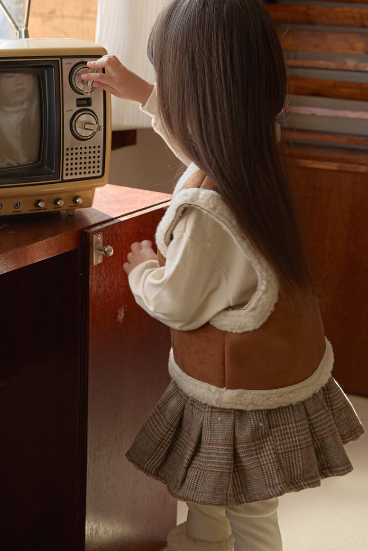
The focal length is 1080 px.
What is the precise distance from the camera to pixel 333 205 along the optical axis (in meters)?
2.57

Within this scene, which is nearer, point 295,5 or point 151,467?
point 151,467

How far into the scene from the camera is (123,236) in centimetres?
168

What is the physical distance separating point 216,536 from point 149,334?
1.21 ft

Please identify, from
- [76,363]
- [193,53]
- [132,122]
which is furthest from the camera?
[132,122]

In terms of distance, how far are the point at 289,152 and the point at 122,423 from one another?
98 cm

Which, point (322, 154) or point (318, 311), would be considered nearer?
point (318, 311)

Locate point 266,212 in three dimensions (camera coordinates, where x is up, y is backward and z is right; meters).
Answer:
(0.08, -1.43, 0.11)

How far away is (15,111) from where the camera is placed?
1.55 meters

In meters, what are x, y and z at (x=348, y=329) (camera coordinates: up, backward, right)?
(-0.13, -2.63, 0.40)

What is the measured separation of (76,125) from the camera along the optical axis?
1.59 m

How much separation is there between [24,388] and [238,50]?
688 mm

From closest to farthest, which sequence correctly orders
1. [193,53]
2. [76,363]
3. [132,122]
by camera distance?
1. [193,53]
2. [76,363]
3. [132,122]

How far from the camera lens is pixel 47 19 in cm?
237

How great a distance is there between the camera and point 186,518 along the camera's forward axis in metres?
1.95

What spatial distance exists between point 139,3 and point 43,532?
1.09 metres

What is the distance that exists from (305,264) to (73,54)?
1.52ft

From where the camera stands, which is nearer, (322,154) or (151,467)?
(151,467)

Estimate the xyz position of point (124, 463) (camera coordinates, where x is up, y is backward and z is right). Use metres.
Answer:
(-0.32, -1.81, -0.10)

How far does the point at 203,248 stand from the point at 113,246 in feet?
0.88

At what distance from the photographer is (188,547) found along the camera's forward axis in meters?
1.64

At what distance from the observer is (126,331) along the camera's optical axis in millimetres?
1757

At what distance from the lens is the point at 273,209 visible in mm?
1435
